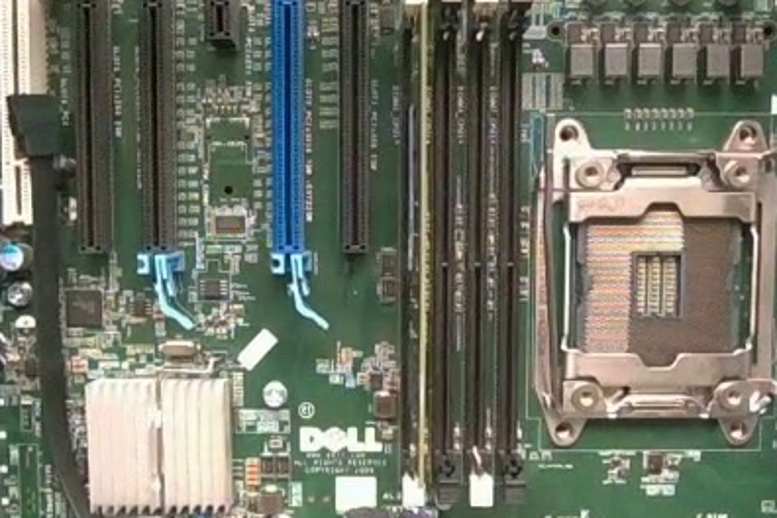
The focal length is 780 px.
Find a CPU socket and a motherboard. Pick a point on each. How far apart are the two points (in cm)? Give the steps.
CPU socket: at (658, 242), depth: about 24.1 cm
Motherboard: at (448, 236), depth: about 24.3 cm
Difference across the image: about 6.6 cm
Depth difference = 24.3 - 24.1 = 0.2 cm
Total distance = sqrt(difference across the image^2 + depth difference^2) = sqrt(6.6^2 + 0.2^2) = 6.6 cm
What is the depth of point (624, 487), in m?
0.25
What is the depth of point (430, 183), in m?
0.24
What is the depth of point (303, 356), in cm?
24.9
